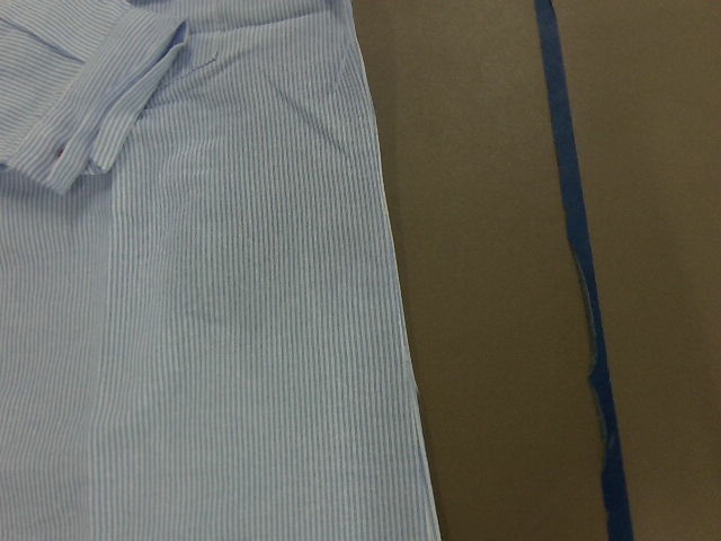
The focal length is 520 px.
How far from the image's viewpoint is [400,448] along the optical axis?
233mm

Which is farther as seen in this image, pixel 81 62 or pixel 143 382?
pixel 81 62

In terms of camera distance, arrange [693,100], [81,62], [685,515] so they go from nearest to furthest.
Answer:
[685,515], [693,100], [81,62]

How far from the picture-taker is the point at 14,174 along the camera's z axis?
11.18 inches

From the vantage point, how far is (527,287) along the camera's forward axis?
0.242 metres

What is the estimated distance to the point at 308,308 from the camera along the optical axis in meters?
0.252

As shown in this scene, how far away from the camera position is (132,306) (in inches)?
10.37

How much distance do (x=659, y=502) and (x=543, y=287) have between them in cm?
10.0

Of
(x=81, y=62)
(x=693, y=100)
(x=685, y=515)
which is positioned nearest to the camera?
(x=685, y=515)

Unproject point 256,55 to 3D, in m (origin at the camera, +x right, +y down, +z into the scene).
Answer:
(-0.058, -0.116, 0.285)

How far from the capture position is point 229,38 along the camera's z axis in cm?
28.9

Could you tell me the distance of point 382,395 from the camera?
0.238m

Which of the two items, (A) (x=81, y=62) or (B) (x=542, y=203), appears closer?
(B) (x=542, y=203)

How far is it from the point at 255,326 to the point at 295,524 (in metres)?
0.091

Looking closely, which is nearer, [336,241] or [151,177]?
[336,241]

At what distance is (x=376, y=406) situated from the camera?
0.238 m

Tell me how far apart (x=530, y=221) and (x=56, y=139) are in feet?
0.798

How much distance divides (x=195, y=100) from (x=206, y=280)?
0.331ft

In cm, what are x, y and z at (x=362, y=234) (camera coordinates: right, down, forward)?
(0.0, -1.7, 25.6)

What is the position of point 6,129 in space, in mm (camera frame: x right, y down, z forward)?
(-189, -74, 275)

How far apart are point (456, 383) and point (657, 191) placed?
130mm

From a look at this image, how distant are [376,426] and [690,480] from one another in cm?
13.3

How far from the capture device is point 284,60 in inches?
11.11
